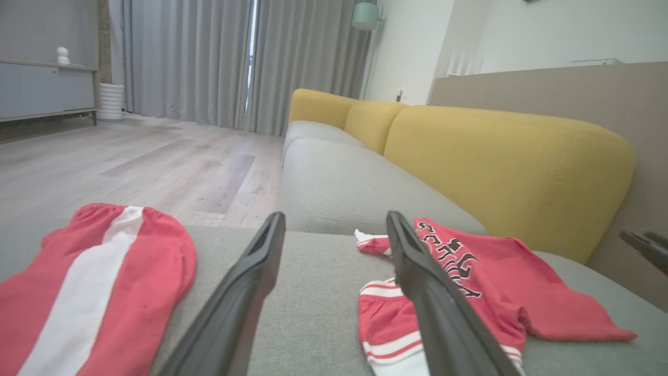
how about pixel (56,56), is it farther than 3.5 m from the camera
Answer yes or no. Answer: No.
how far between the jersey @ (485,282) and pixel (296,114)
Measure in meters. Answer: 2.66
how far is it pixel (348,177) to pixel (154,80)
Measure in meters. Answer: 3.44
